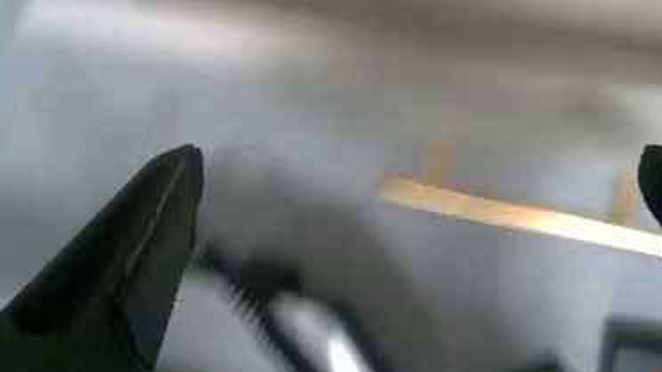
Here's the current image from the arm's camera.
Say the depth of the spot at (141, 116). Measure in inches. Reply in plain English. The range from the camera to the spot at (141, 116) is 33.9 inches.
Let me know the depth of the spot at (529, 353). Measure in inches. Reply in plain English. The spot at (529, 353) sits 26.0 inches from the camera.
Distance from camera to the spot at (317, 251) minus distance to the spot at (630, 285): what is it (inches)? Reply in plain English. Relative to the camera, the spot at (317, 251) is deeper than the spot at (630, 285) by 4.6 inches.
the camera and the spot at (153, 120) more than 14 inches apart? yep
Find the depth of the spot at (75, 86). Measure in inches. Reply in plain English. The estimated depth of the spot at (75, 86) from the camera is 35.2 inches.
